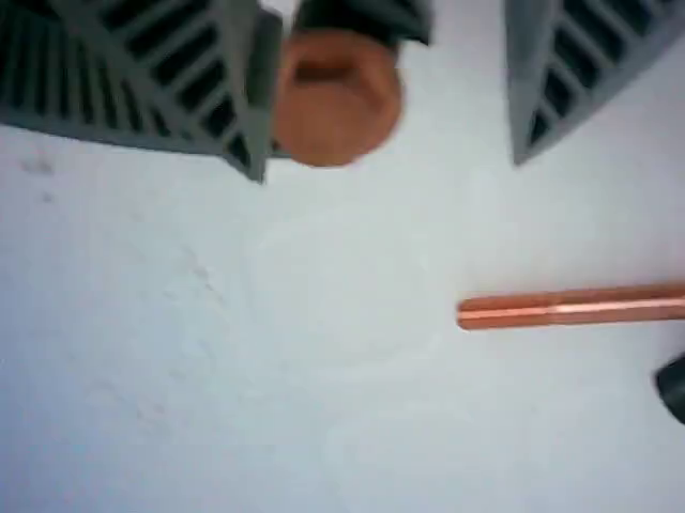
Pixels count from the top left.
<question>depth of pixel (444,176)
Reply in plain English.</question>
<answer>I'd estimate 0.226 m.</answer>
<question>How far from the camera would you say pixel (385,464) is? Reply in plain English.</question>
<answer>That's 0.245 m.</answer>
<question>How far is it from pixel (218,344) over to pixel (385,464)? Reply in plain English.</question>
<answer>It's about 0.105 m.</answer>
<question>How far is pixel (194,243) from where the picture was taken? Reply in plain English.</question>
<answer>0.252 m.</answer>
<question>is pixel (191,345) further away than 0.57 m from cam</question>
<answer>No</answer>
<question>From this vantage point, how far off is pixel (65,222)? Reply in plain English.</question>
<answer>That's 0.251 m.</answer>
